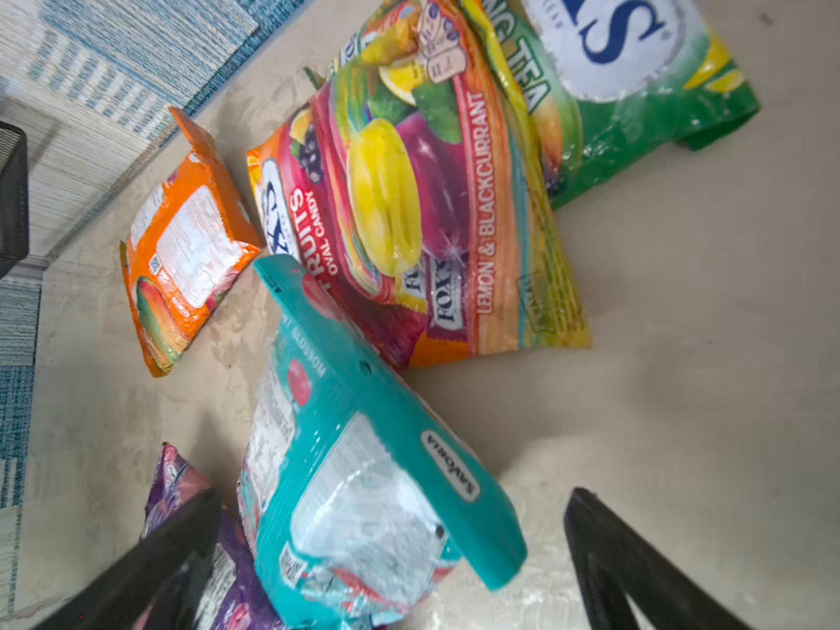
claw tip to the fruit packet seen at (193, 241) distance ... 22cm.
gripper move toward the green packet seen at (630, 80) ... 8cm to the right, then 10cm up, then 6cm forward.
remaining stroke from the gripper tips to the teal packet seen at (368, 497) ... 2cm.
